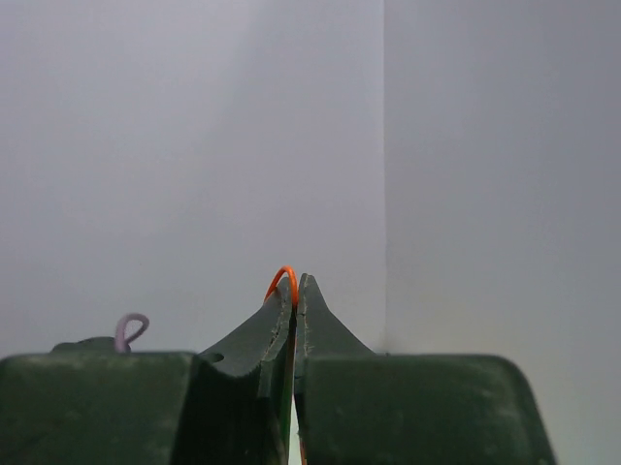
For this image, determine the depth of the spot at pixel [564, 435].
Somewhere near 0.647 meters.

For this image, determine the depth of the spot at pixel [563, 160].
Somewhere near 0.553 meters.

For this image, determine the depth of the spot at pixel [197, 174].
Somewhere near 0.685 meters.

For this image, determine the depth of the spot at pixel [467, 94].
Somewhere near 0.668 meters.

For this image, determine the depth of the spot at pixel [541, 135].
Somewhere near 0.573 meters.

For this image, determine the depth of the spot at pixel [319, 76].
Somewhere near 0.762 meters.

